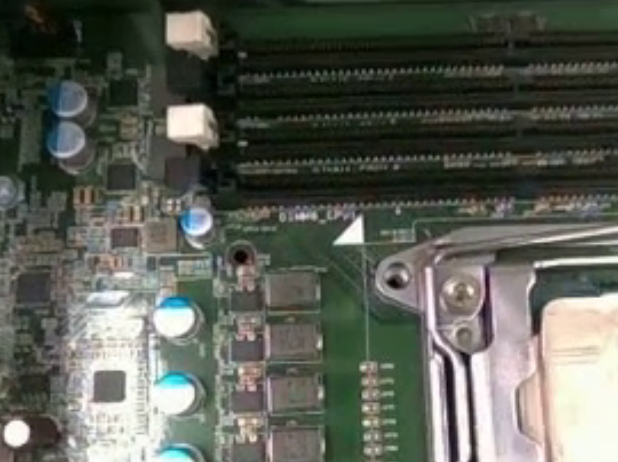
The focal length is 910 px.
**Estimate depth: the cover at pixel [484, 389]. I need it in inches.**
7.0 inches

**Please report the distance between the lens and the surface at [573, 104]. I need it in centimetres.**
19.4 centimetres

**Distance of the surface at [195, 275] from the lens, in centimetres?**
19.1 centimetres

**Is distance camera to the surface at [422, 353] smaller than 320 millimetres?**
yes

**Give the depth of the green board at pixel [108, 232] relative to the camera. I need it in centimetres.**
19.3 centimetres

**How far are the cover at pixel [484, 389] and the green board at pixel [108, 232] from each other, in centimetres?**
8.4 centimetres

